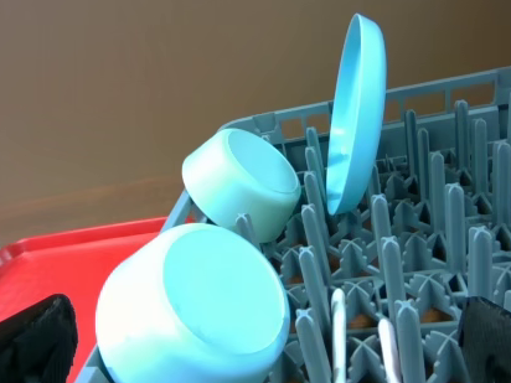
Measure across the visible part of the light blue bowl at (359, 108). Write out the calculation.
Physical span: about 15.2 cm
Edges: (345, 210), (370, 20)
Span in the image = sqrt((370 - 345)^2 + (210 - 20)^2) = 192 px
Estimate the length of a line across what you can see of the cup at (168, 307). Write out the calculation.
Physical span: about 11.0 cm
Edges: (97, 307), (288, 307)
Span in the image = 288 - 97 = 191 px
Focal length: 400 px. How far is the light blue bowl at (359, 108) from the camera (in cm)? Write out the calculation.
Distance = focal length * physical span / span in the image = 400 * 15.2 / 192 = 31.7 cm
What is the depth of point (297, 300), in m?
0.319
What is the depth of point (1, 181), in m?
0.700
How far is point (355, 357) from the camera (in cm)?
24.5
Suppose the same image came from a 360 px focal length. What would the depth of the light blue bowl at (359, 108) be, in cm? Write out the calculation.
Distance = focal length * physical span / span in the image = 360 * 15.2 / 192 = 28.5 cm
